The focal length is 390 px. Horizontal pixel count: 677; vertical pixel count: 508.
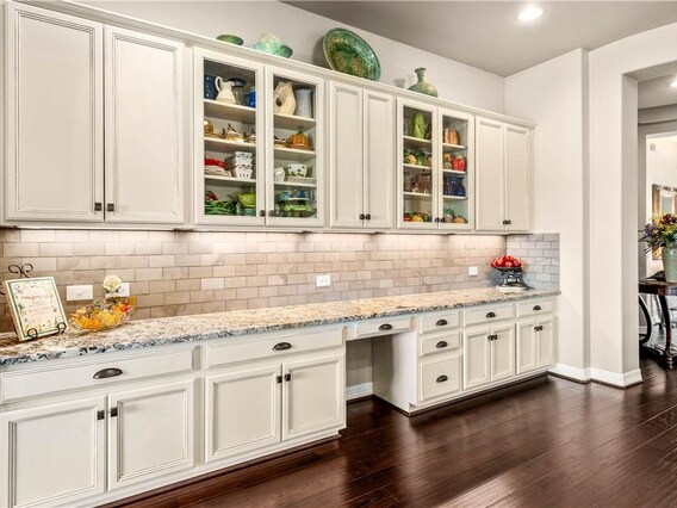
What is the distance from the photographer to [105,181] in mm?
2101

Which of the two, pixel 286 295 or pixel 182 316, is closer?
pixel 182 316

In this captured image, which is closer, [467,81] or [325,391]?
[325,391]

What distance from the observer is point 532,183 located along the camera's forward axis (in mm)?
4245

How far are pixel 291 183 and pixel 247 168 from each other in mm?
331

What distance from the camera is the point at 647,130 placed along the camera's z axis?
557 cm

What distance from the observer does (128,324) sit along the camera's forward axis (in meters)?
2.26

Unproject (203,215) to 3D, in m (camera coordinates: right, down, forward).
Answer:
(-0.84, -0.24, 2.37)

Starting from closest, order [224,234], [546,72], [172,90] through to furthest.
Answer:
1. [172,90]
2. [224,234]
3. [546,72]

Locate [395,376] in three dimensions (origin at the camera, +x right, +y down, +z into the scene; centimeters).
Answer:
(45, 99, 317)

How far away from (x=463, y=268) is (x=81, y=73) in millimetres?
3569

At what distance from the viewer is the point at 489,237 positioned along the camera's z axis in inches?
171

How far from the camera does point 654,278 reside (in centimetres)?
480

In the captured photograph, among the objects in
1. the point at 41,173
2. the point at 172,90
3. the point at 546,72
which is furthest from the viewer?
the point at 546,72

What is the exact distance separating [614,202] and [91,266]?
4388 millimetres

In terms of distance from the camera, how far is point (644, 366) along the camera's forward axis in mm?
4489

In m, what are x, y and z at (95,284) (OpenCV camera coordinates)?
(-1.48, 0.18, 2.30)

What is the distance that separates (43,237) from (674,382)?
5.46 metres

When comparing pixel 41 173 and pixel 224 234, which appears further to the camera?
pixel 224 234

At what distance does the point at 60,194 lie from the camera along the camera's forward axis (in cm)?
199

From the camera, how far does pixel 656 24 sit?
3459 millimetres

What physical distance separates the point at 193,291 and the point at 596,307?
148 inches

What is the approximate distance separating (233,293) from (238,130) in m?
1.16
